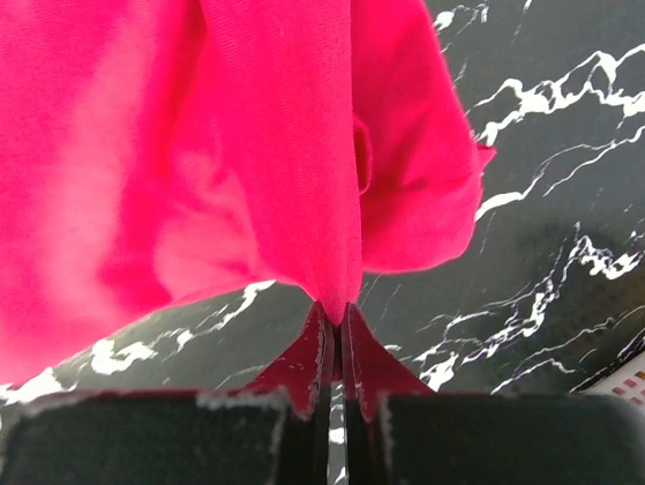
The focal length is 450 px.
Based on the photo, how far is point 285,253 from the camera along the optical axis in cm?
16.9

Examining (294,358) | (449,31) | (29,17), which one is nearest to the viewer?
(294,358)

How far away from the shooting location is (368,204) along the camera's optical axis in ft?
0.58

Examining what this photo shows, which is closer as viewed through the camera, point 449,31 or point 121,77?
point 121,77

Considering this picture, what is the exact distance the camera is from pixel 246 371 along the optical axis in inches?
8.66

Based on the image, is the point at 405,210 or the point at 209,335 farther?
the point at 209,335

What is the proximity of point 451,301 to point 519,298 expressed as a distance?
0.05 meters

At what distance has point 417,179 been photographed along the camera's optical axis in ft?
0.55

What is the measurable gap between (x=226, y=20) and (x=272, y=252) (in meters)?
0.08

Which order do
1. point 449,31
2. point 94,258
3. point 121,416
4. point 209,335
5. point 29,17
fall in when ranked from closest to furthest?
point 121,416 → point 29,17 → point 94,258 → point 449,31 → point 209,335

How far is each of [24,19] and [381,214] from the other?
0.13 m

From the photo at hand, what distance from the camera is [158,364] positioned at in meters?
0.20

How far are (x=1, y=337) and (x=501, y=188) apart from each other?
0.22 m

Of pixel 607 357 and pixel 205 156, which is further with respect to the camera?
pixel 607 357

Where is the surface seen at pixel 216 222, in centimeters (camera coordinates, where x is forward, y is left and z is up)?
(17.4, 4.0, 0.8)

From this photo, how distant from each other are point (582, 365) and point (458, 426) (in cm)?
34.4

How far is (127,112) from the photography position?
0.15 meters

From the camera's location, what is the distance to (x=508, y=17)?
0.19 metres

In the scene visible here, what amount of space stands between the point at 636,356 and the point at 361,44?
1.080 ft

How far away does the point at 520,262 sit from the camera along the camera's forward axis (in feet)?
0.83

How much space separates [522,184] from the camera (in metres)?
0.23

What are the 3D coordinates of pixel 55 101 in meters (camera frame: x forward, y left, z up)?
(0.143, 0.082, 0.044)

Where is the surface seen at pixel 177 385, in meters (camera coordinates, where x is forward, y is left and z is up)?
(0.210, 0.067, -0.066)
